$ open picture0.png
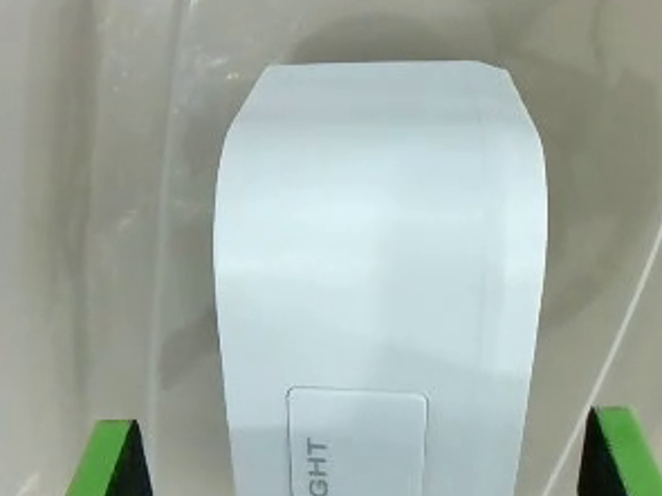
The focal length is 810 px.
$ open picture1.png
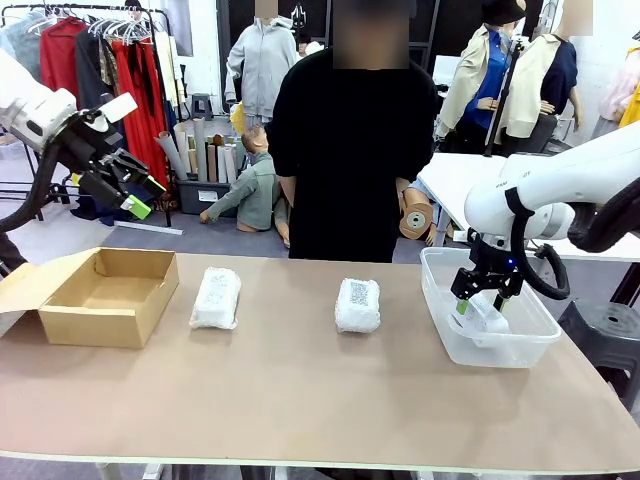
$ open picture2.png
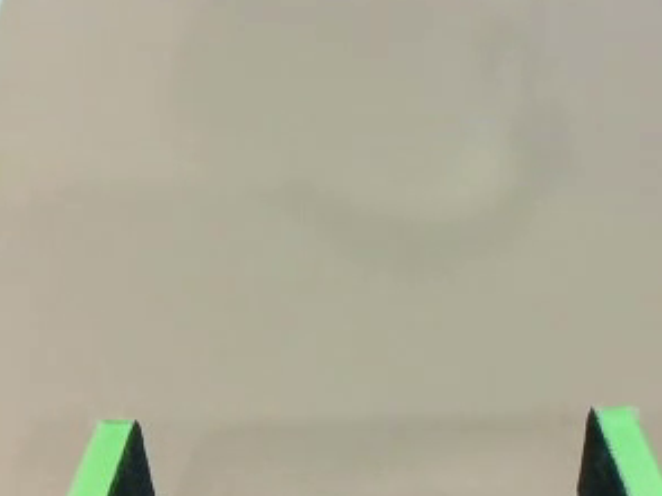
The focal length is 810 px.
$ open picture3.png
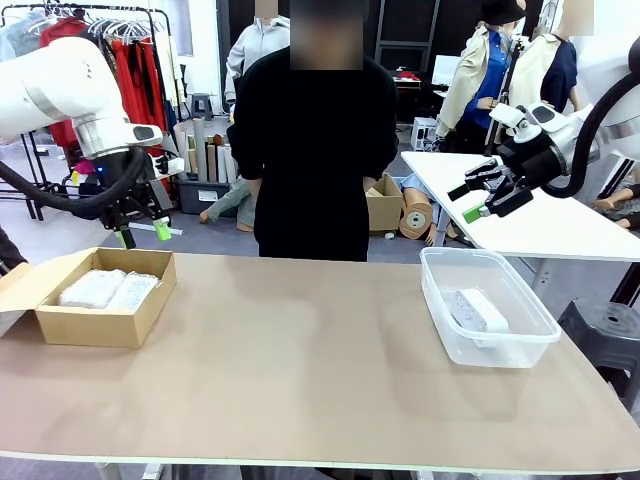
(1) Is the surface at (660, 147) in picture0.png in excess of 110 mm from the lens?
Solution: Yes.
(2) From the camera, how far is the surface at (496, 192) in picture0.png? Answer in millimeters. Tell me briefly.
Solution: Depth: 106 mm.
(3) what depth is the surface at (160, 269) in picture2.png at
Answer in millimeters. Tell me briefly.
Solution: Roughly 517 mm from the viewpoint.
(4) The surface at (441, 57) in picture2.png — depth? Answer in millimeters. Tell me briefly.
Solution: The surface at (441, 57) in picture2.png sits about 594 mm away.
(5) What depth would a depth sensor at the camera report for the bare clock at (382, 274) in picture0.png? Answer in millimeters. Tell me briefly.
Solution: Depth: 109 mm.
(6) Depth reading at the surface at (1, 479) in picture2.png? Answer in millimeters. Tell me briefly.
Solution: Approximately 454 mm.
